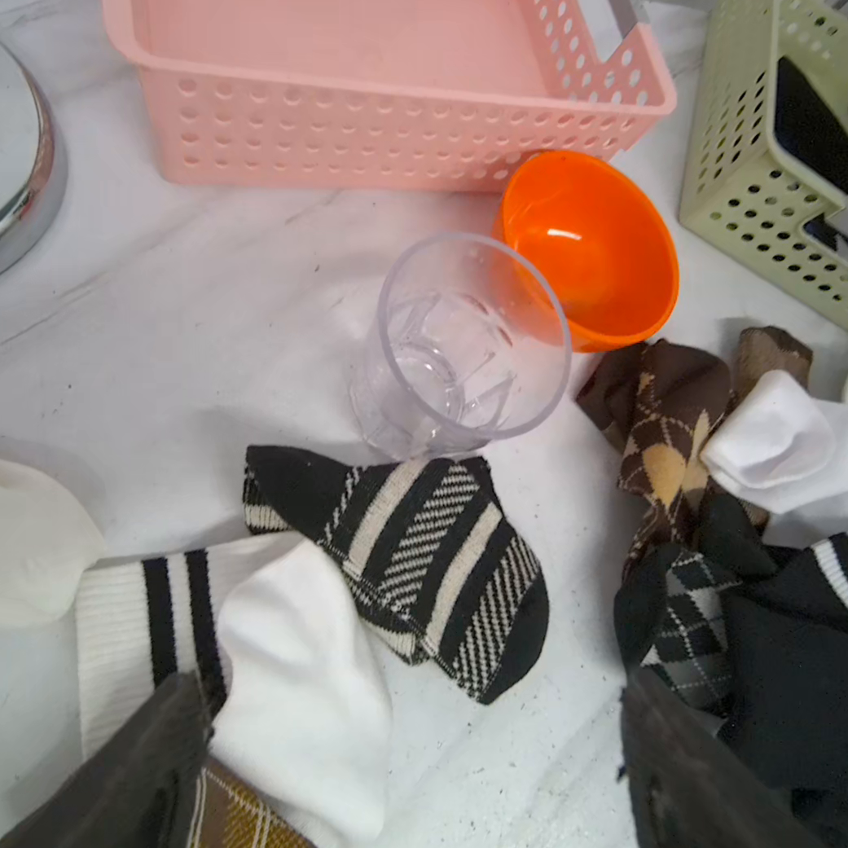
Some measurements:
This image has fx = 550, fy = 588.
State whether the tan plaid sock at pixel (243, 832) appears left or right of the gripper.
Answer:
left
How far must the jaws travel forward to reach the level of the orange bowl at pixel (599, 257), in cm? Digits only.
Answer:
27.2
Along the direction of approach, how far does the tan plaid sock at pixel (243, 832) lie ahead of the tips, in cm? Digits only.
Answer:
3.8
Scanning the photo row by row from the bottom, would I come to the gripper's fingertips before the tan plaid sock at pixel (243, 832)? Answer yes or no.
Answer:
no
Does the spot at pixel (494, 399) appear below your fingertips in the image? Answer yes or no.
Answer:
no
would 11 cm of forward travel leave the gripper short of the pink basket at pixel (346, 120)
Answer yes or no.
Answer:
yes
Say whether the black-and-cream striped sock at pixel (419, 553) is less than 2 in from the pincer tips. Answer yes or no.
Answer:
no
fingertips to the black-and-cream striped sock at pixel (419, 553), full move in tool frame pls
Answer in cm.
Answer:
right by 1.3 / down by 8.5 / forward by 12.3
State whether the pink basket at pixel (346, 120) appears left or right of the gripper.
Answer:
left
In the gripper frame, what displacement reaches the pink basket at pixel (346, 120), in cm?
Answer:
left by 2.1 / up by 7.4 / forward by 22.9
